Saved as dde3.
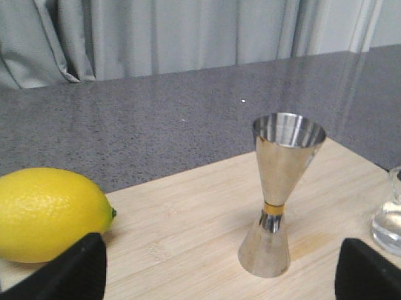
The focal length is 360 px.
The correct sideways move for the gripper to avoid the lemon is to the right.
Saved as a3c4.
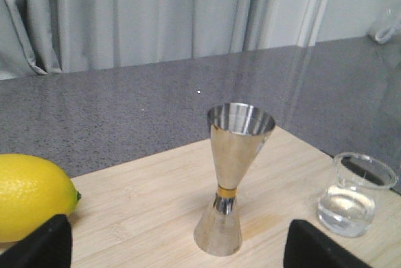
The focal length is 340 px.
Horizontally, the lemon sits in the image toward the left.
